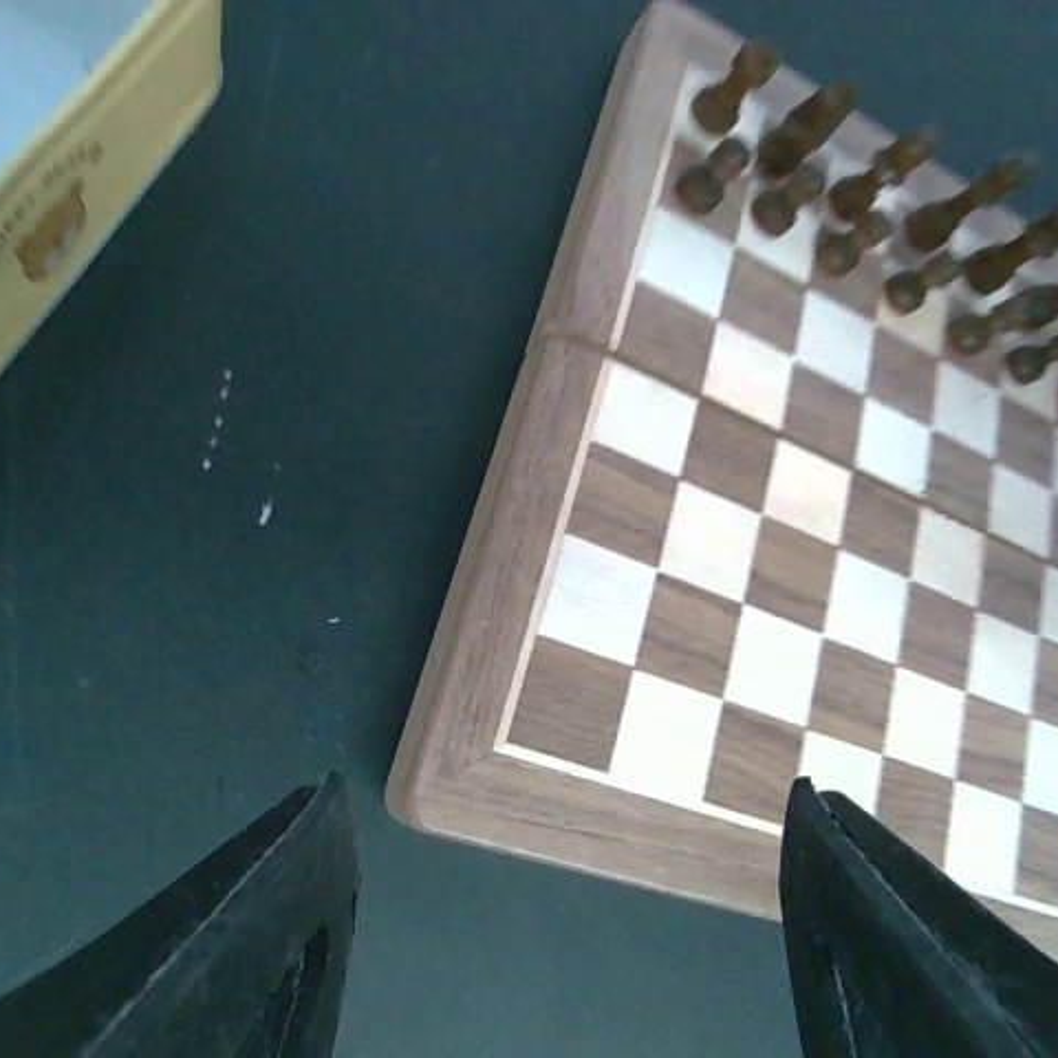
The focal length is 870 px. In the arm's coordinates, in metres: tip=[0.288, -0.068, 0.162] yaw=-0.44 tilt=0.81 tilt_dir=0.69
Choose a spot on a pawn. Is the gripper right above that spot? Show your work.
Pawn: at (704, 181)
Where the gripper would land: (342, 793)
Gap right in the picture ≈ 0.093 m
Gap up in the picture ≈ 0.190 m
Picture right, in the arm's axes = (cos(yaw), sin(yaw)) = (cos(-0.44), sin(-0.44)) = (0.905, -0.426)
Picture up, in the arm's axes = (-sin(yaw), cos(yaw)) = (0.426, 0.905)
Move = gap right × picture right + gap up × picture up = 0.093 × (0.905, -0.426) + 0.190 × (0.426, 0.905) = (0.165, 0.132) m
Goal = tip + move = (0.288, -0.068) + (0.165, 0.132) = (0.453, 0.064) m
Distance to move = √(0.165² + 0.132²) = 0.211 m
Lined up (within 0.02 m)? 0.211 ≥ 0.02, so no
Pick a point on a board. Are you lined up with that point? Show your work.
Board: at (781, 541)
Where the gripper would land: (342, 793)
Gap right in the picture ≈ 0.125 m
Gap up in the picture ≈ 0.077 m
Picture right, in the arm's axes = (cos(yaw), sin(yaw)) = (cos(-0.44), sin(-0.44)) = (0.905, -0.426)
Picture up, in the arm's axes = (-sin(yaw), cos(yaw)) = (0.426, 0.905)
Move = gap right × picture right + gap up × picture up = 0.125 × (0.905, -0.426) + 0.077 × (0.426, 0.905) = (0.146, 0.016) m
Goal = tip + move = (0.288, -0.068) + (0.146, 0.016) = (0.434, -0.052) m
Distance to move = √(0.146² + 0.016²) = 0.147 m
Lined up (within 0.02 m)? 0.147 ≥ 0.02, so no
